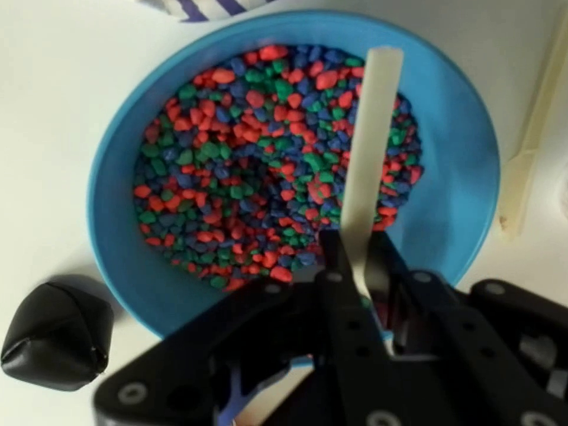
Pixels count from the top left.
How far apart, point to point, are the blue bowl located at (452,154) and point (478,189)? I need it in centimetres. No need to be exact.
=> 2 cm
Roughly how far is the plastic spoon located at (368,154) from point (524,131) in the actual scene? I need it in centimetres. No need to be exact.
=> 15 cm
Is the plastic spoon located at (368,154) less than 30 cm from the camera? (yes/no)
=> Yes
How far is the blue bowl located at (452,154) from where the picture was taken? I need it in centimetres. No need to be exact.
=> 20 cm
